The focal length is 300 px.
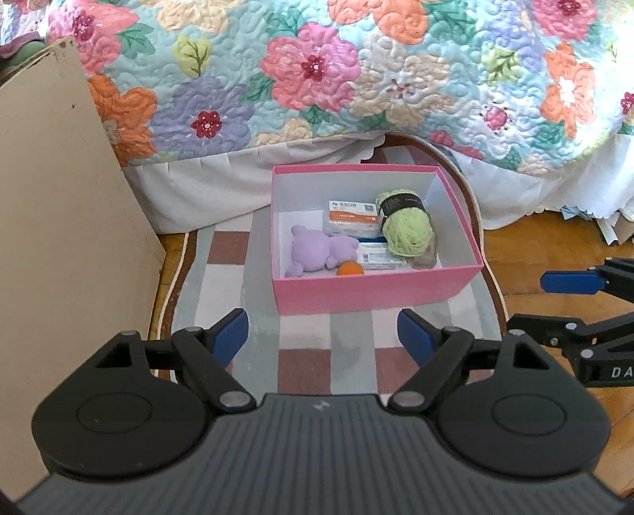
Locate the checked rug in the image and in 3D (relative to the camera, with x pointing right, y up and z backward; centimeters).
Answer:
(309,357), at (-1.4, -14.9, -38.1)

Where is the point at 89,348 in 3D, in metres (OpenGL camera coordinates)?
(-0.247, -0.109, -0.233)

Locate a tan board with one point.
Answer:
(60, 238)

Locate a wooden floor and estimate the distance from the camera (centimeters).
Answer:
(527,254), 51.6 centimeters

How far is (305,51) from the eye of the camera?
370 mm

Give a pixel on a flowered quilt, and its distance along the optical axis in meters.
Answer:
[337, 79], 0.385 meters

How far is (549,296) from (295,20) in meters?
0.665

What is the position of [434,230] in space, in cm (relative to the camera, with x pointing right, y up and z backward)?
(20.3, 2.8, -49.7)

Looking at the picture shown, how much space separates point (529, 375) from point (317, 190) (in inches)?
17.76

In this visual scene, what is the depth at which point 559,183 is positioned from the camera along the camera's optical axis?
445 mm

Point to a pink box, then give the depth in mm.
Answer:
(377,291), 372 mm

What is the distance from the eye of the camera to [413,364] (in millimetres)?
380

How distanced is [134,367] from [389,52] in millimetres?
406

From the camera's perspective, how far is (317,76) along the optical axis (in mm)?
396

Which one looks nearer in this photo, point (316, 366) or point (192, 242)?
point (316, 366)

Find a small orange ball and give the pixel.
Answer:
(350, 268)

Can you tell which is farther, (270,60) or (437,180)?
(437,180)

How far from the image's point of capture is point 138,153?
0.363 meters

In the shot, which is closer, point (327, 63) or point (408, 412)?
point (408, 412)

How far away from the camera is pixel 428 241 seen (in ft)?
1.395

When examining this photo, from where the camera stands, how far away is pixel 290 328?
403 millimetres

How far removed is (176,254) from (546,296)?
700 millimetres

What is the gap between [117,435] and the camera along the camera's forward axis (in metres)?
0.042
